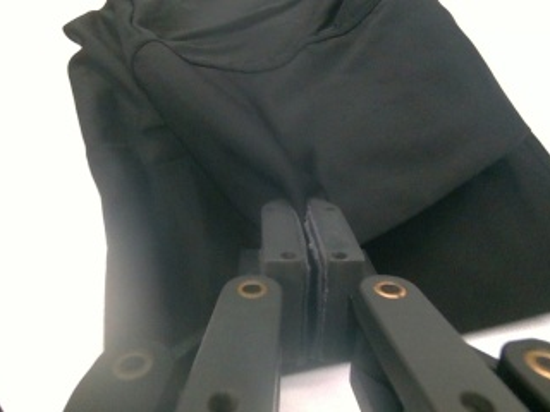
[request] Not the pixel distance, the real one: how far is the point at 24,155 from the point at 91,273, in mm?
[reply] 96 mm.
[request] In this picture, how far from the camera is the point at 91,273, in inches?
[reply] 6.7 in.
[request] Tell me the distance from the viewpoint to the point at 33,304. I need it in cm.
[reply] 16.6 cm.
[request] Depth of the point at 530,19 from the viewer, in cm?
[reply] 22.9 cm.
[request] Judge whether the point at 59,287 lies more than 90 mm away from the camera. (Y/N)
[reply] Y.
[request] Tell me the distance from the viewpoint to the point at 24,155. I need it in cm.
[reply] 21.2 cm.
